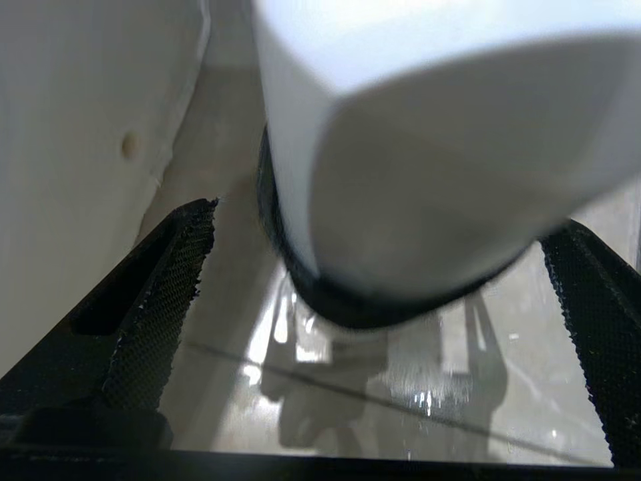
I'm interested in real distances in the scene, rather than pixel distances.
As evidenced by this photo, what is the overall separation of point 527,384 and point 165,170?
0.239 metres

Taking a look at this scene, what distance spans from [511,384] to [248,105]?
0.738 ft

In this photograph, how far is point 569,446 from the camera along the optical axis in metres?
0.224

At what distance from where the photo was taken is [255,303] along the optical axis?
23.4 cm

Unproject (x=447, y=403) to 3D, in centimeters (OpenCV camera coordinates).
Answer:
(6.9, 8.8, 22.8)

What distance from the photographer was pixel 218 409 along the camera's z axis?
21.7 cm

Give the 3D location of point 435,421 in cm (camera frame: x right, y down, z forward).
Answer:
(6.1, 9.6, 22.5)

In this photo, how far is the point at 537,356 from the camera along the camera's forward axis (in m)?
0.238

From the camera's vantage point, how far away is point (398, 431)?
222 millimetres

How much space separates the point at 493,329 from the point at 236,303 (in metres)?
0.148

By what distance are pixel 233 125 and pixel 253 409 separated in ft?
0.530

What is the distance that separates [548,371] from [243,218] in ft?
0.630

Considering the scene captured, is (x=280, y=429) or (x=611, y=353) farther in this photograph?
(x=280, y=429)

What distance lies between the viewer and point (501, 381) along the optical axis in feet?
0.768

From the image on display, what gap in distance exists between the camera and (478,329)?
248 mm

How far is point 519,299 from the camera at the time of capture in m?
0.251

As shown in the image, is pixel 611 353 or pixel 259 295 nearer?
pixel 611 353

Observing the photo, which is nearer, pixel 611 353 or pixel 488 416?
pixel 611 353

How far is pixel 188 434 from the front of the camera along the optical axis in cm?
21.4

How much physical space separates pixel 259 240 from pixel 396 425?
0.407 ft

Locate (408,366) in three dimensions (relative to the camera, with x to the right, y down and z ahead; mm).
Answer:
(49, 71, 240)
